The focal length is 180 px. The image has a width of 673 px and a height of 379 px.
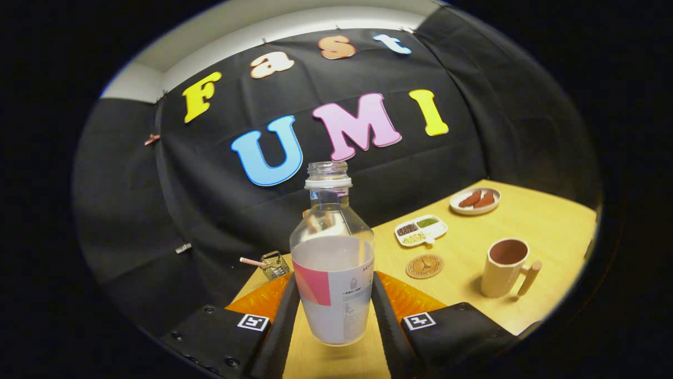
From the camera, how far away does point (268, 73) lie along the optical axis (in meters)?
0.74

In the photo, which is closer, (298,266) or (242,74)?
(298,266)

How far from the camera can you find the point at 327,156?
0.79m

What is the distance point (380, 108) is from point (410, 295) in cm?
91.5

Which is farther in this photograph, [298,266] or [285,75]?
[285,75]

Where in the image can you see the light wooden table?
(533, 225)

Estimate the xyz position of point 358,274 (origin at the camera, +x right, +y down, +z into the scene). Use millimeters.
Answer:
(14, 61, 102)

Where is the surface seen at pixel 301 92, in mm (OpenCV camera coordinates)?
(-171, -548, 762)

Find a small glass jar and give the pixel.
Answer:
[274,265]

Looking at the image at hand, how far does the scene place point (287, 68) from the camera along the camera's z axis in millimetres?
747

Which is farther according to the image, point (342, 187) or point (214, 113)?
point (214, 113)

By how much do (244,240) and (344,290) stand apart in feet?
2.63

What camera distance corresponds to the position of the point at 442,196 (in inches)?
34.47

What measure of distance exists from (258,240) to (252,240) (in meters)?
0.03

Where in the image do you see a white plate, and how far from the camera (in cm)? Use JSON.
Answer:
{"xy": [475, 201], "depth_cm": 54.3}

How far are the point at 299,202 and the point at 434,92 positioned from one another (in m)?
1.07

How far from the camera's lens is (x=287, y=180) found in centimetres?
76.7

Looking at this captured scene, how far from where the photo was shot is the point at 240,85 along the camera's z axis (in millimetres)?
722

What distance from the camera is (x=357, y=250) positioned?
10.4cm

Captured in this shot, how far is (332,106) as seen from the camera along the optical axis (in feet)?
2.55
